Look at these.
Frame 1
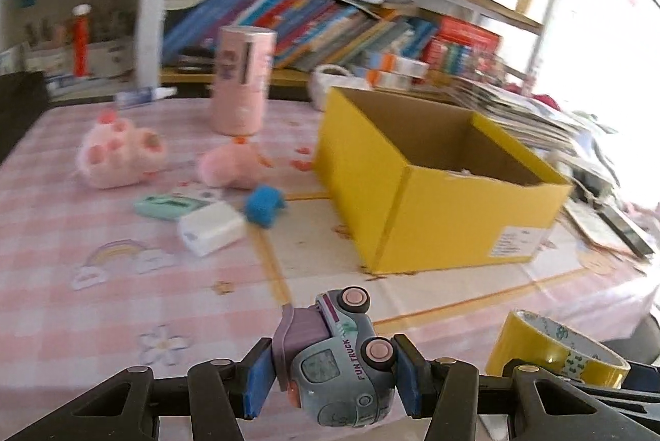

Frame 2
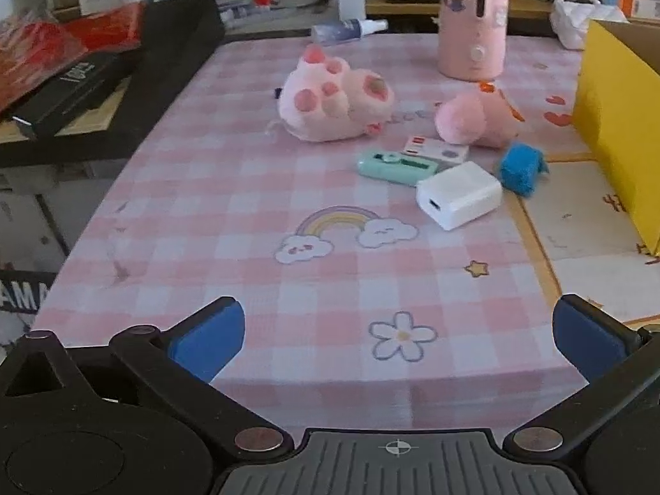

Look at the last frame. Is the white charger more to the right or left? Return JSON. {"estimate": "right"}
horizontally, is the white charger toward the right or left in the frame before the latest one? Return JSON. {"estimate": "left"}
